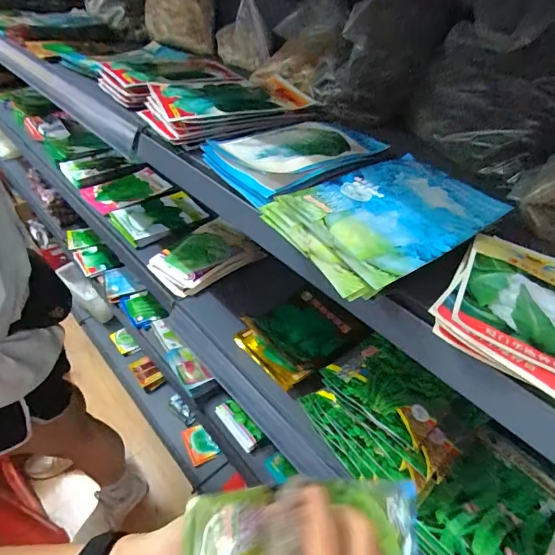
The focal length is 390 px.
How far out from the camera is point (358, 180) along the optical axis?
0.357 meters

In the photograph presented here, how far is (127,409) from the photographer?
60.44 inches

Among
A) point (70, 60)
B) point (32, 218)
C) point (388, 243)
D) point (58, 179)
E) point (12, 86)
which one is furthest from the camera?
point (32, 218)

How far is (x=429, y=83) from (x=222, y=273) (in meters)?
0.469

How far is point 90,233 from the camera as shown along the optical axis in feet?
4.497

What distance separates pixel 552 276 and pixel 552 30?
24.3 centimetres

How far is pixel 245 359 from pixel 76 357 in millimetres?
1285

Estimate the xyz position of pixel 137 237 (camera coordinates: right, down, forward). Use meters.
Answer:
(-0.292, -0.083, 0.822)

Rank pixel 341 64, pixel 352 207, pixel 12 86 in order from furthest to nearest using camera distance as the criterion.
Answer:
1. pixel 12 86
2. pixel 341 64
3. pixel 352 207

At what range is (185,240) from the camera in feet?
2.644

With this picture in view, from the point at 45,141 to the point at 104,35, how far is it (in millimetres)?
449

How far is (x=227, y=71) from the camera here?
64.1cm

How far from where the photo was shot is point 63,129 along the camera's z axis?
1.165 metres

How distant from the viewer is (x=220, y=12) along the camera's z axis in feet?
2.603

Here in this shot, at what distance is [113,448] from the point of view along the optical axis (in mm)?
1049

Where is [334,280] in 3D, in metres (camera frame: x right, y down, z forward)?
(0.039, 0.002, 0.273)

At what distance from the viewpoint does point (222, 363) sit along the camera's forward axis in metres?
0.631

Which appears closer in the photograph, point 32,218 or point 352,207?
point 352,207

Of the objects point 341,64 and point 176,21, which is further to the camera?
point 176,21

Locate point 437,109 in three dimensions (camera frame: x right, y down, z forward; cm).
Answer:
(18.4, -19.3, 44.9)

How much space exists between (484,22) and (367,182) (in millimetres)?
218

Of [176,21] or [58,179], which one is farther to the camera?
[58,179]

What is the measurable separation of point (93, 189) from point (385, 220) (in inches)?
33.92
